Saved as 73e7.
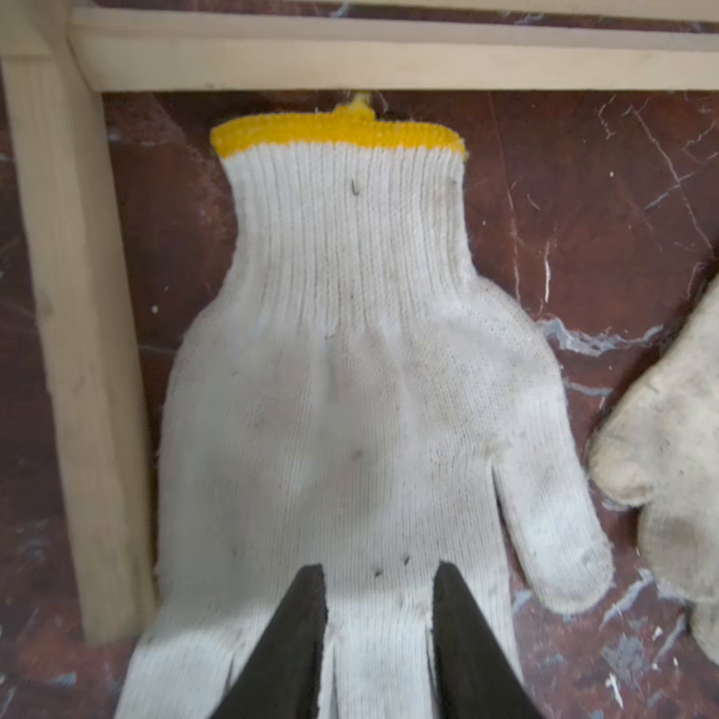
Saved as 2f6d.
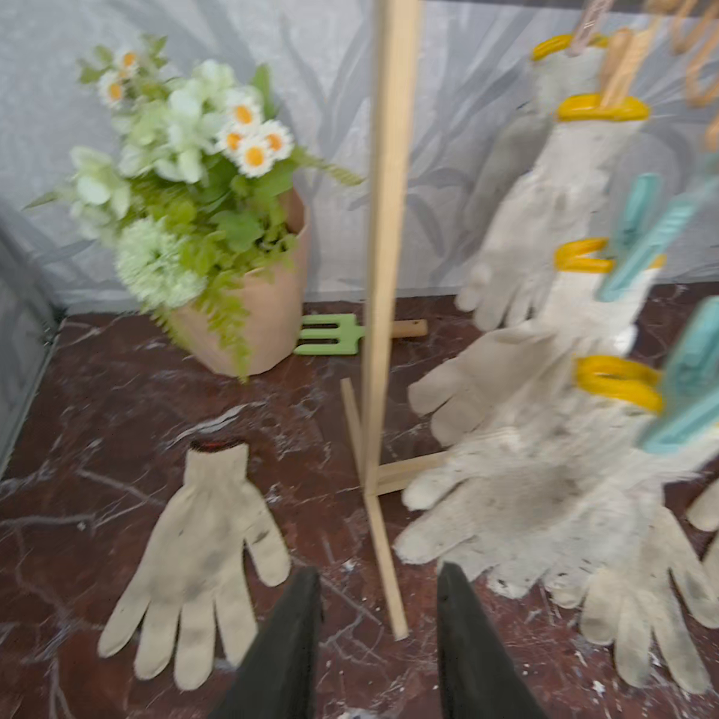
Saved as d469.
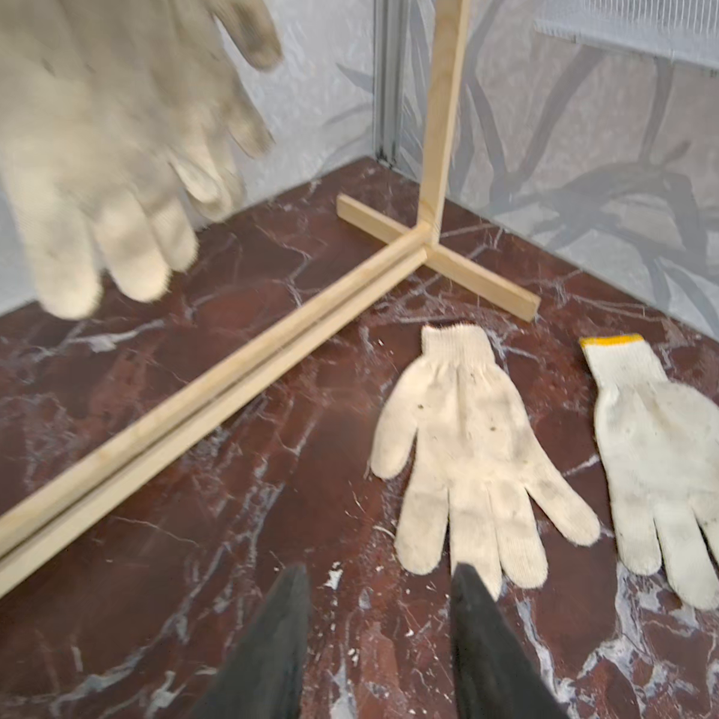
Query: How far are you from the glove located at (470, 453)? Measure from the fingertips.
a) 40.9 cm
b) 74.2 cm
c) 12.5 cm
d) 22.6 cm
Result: d
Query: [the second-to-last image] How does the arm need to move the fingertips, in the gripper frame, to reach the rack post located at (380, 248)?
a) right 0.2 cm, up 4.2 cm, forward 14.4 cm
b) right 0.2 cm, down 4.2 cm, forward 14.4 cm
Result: a
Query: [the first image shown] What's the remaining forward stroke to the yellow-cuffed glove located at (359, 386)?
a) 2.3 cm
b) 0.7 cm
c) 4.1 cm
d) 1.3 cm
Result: c
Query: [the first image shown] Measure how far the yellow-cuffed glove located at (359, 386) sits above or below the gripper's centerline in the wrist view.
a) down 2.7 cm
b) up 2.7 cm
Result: b
